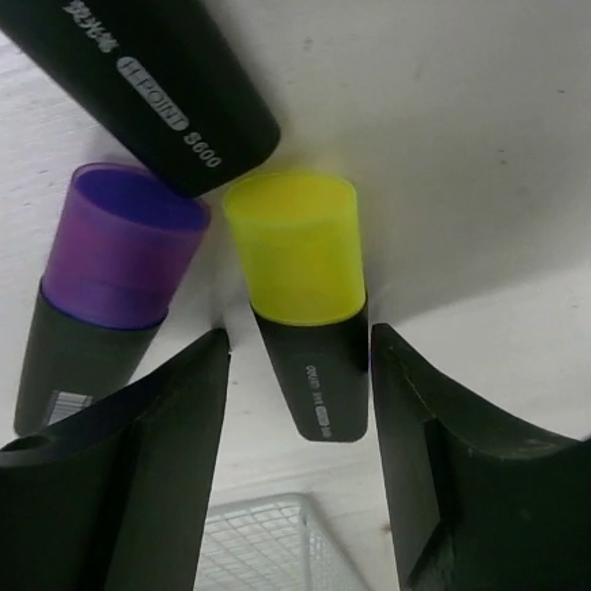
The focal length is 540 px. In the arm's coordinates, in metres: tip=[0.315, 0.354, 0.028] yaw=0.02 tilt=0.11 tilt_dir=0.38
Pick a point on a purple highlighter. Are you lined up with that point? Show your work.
Purple highlighter: pixel (128, 238)
Spot straight below the gripper: (297, 338)
Error right in the picture ≈ -0.031 m
Error up in the picture ≈ 0.054 m
Picture right, in the arm's axes = (cos(yaw), sin(yaw)) = (cos(0.02), sin(0.02)) = (1.000, 0.020)
Picture up, in the arm's axes = (-sin(yaw), cos(yaw)) = (-0.020, 1.000)
Move = error right × picture right + error up × picture up = -0.031 × (1.000, 0.020) + 0.054 × (-0.020, 1.000) = (-0.032, 0.053) m
Goal = tip + move = (0.315, 0.354) + (-0.032, 0.053) = (0.283, 0.407) m
Length of the move = √((-0.032)² + 0.053²) = 0.062 m
Lined up (within 0.02 m)? 0.062 ≥ 0.02, so no
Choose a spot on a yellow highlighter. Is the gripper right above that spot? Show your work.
Yellow highlighter: pixel (294, 220)
Spot straight below the gripper: (297, 338)
Error right in the picture ≈ 0.000 m
Error up in the picture ≈ 0.053 m
Picture right, in the arm's axes = (cos(yaw), sin(yaw)) = (cos(0.02), sin(0.02)) = (1.000, 0.020)
Picture up, in the arm's axes = (-sin(yaw), cos(yaw)) = (-0.020, 1.000)
Move = error right × picture right + error up × picture up = 0.000 × (1.000, 0.020) + 0.053 × (-0.020, 1.000) = (-0.001, 0.053) m
Goal = tip + move = (0.315, 0.354) + (-0.001, 0.053) = (0.314, 0.407) m
Length of the move = √((-0.001)² + 0.053²) = 0.053 m
Lined up (within 0.02 m)? 0.053 ≥ 0.02, so no
